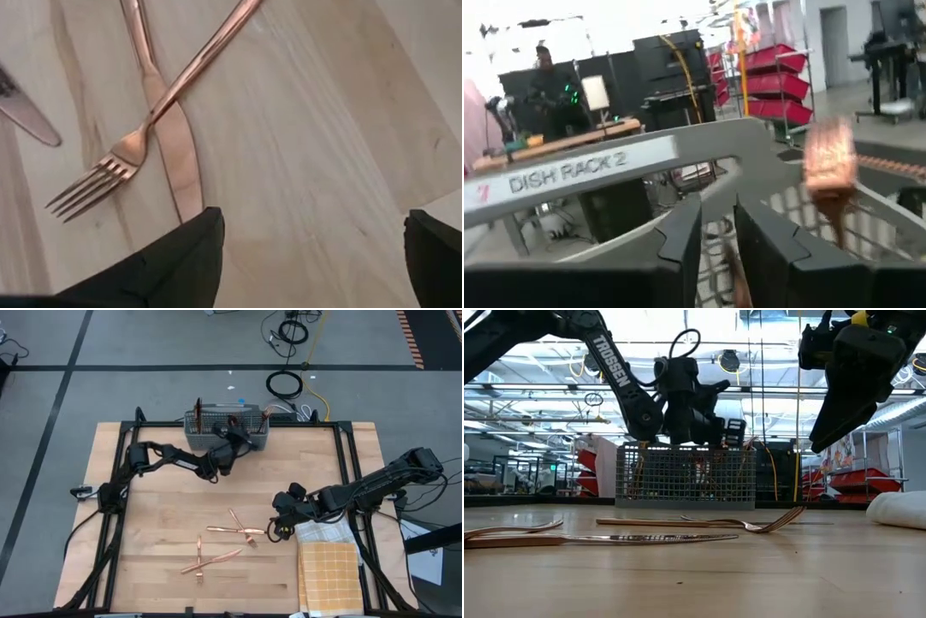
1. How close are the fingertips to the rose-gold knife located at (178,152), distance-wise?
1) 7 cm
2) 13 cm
2) 13 cm
